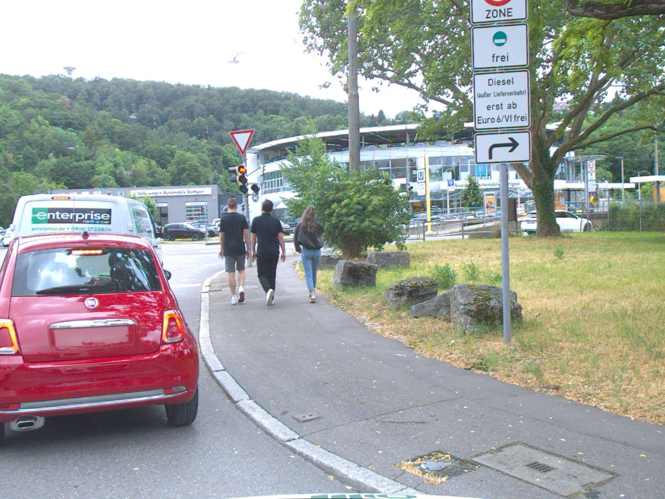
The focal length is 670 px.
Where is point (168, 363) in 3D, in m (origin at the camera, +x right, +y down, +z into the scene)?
(-1.20, 0.80, 4.92)

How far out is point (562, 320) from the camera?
851cm

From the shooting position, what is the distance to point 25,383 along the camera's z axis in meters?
4.48

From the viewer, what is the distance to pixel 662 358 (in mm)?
6350

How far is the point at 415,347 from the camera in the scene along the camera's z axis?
7.94 metres

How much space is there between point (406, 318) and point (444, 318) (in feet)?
1.91

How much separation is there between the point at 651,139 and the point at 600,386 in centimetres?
2787

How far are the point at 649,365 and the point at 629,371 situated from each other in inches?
18.9

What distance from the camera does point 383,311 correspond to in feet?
33.5

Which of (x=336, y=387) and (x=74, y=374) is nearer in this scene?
(x=336, y=387)

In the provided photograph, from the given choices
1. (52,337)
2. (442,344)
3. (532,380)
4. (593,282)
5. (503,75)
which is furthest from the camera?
(593,282)

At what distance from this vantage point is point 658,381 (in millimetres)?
5713

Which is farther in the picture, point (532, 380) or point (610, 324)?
point (610, 324)

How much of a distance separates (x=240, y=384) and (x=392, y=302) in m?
4.30

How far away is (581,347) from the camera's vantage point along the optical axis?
6895mm

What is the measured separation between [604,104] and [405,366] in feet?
77.1

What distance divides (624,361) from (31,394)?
5.14m

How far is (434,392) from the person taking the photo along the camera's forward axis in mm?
5808

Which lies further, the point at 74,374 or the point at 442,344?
the point at 442,344

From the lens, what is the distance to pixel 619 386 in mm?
5553

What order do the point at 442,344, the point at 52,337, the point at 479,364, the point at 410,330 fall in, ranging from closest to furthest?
the point at 52,337, the point at 479,364, the point at 442,344, the point at 410,330

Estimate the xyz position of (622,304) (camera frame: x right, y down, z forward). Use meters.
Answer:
(4.04, 0.72, 9.37)

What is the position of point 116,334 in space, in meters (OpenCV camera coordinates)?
(-1.56, 0.59, 4.84)
